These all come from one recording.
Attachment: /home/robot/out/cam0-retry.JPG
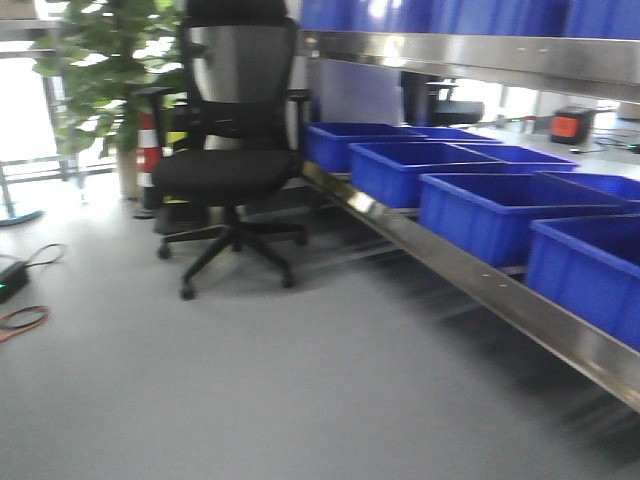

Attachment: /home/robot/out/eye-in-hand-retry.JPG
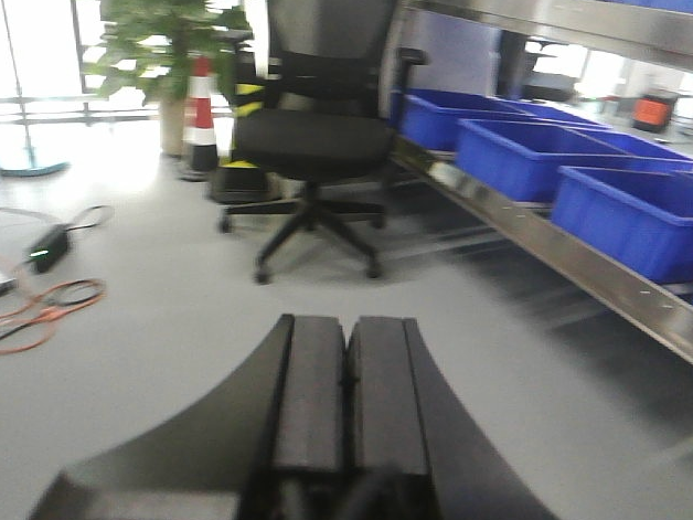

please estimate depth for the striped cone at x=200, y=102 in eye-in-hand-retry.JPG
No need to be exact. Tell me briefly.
Depth: 8 feet.
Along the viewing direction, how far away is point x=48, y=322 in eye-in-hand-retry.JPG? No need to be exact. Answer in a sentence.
Point x=48, y=322 in eye-in-hand-retry.JPG sits about 5 feet away.
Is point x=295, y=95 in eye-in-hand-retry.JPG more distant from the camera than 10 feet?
no
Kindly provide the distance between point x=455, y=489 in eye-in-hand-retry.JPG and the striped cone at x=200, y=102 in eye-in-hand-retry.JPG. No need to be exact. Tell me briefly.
approx 8 feet
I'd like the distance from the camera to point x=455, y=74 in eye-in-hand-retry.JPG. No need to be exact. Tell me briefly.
8 feet from the camera.
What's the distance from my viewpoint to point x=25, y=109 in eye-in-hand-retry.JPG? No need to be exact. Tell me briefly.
Approximately 7 feet.
